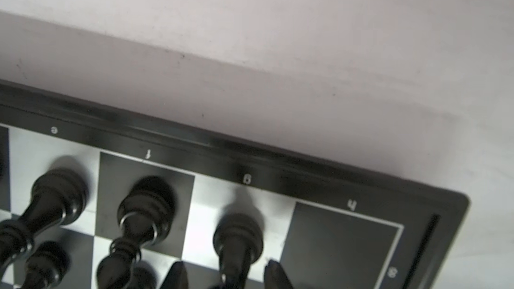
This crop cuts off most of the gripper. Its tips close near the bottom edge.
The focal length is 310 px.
The board at column 430, row 223 is to the right of the end effector, true?
Yes
I need the approach-axis distance from the fingertips to the board at column 430, row 223.
1.2 centimetres
How far should the fingers shift up or down, in the wrist frame, to be in line with the board at column 430, row 223?
0.8 centimetres up
